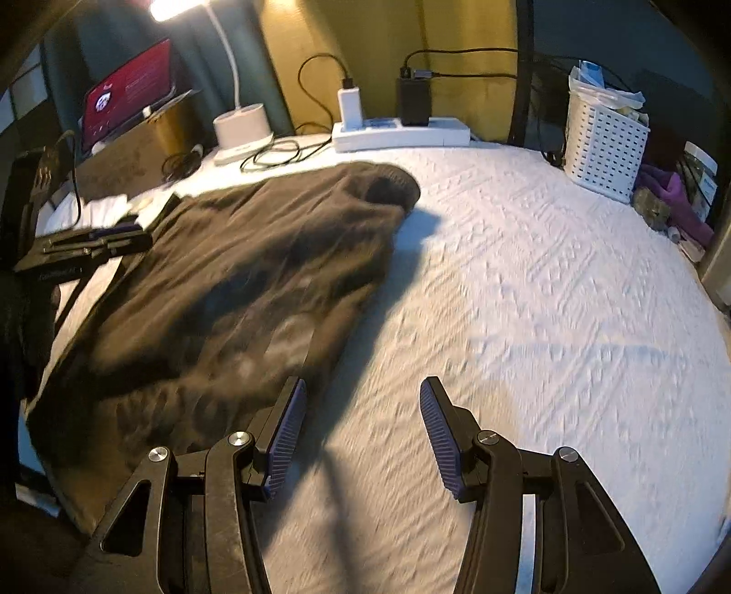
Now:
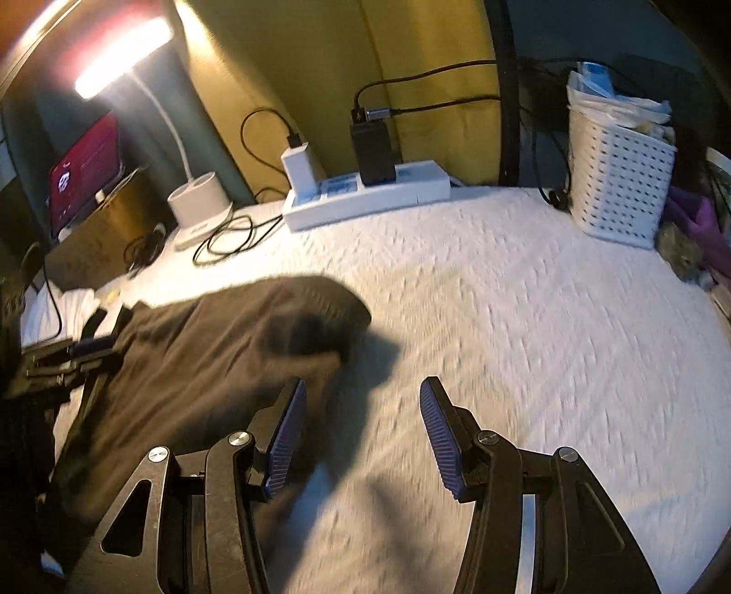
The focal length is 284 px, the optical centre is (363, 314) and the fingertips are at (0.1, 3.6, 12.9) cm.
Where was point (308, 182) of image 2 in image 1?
[356, 117]
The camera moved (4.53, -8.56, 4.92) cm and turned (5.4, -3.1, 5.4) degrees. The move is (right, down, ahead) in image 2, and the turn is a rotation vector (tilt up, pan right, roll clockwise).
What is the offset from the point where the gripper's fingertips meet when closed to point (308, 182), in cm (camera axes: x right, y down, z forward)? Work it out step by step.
Match in image 1: (356, 117)
Lens distortion: significant, but it mostly cancels in the depth
With the camera's turn undone = (356, 117) rotated by (-5.4, 3.1, -5.4) degrees = (355, 155)
Shift in x = 355 - 308 = 47 px
Pixels from centre = 355 - 363 = -8 px
Depth = (focal length · move right - pixels from centre · move ahead) / shift = (284 · 4.53 - (-8) · 4.92) / 47 = (1286.52 - (-39.36)) / 47 = 1325.88 / 47 = 28.2 cm
Right of the camera ≈ -6.0 cm
Down from the camera ≈ -14.3 cm
Offset = (right, down, depth) - fingertips = (-6.0, -14.3, 28.2) - (0.1, 3.6, 12.9) = (-6.1, -17.9, 15.3) cm
Would the fingertips close on that exact spot? no
